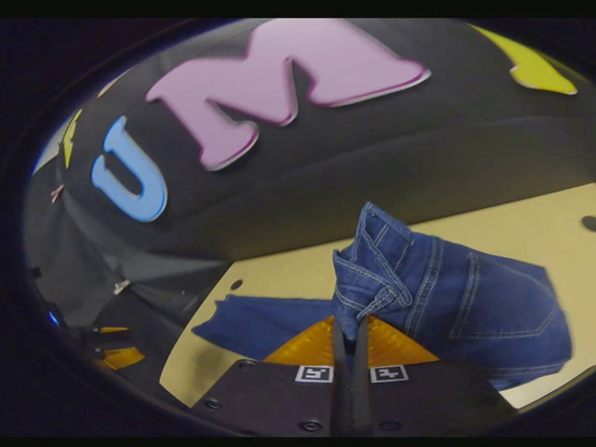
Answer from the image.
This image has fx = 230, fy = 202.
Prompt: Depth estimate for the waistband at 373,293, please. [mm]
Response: 129 millimeters.

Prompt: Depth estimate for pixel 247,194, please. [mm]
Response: 437 millimeters.

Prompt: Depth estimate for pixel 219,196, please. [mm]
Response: 455 millimeters.

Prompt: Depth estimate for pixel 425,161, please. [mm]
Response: 295 millimeters.

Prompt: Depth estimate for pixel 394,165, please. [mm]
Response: 319 millimeters.

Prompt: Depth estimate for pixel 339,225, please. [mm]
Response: 443 millimeters.

